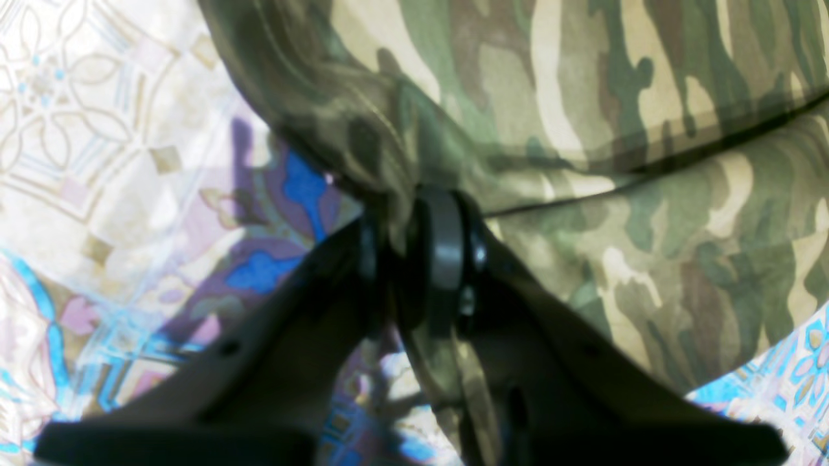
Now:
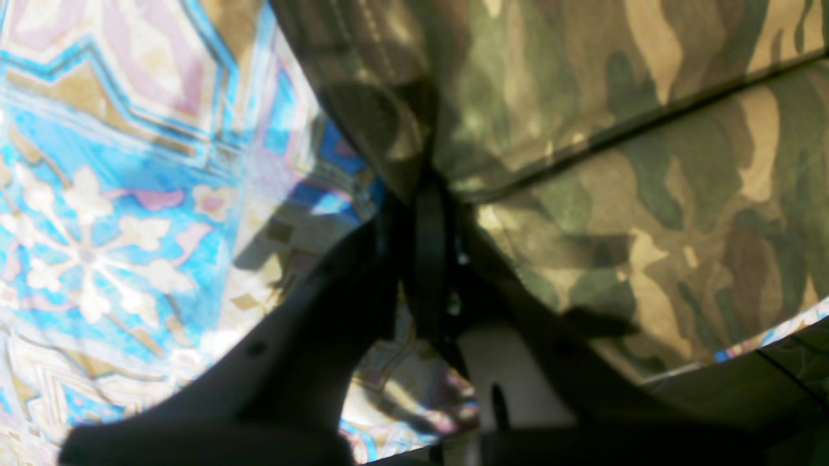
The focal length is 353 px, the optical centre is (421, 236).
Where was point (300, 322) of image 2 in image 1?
on the gripper
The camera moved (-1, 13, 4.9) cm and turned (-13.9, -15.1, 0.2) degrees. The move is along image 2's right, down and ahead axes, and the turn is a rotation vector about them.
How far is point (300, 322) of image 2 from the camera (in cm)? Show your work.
Same point in image 1: it moves with the camera, so can't triangulate
Estimated depth ≈ 6.8 cm
